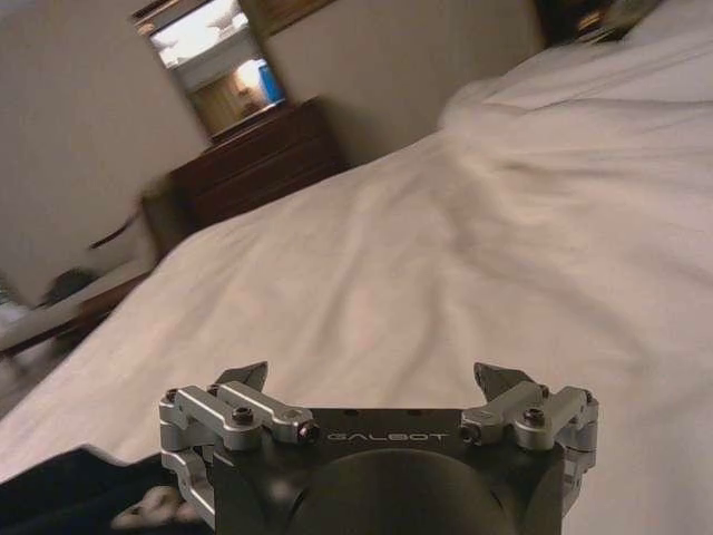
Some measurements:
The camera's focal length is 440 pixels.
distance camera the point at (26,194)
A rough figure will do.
Somewhere near 3.38 metres.

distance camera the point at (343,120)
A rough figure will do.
Somewhere near 3.19 metres.

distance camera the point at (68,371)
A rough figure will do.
Somewhere near 0.86 metres.

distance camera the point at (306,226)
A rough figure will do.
Somewhere near 1.00 metres.

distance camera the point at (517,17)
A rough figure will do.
Somewhere near 2.90 metres.

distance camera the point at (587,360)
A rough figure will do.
Somewhere near 0.34 metres.

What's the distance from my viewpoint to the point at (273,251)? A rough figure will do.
0.95 metres.

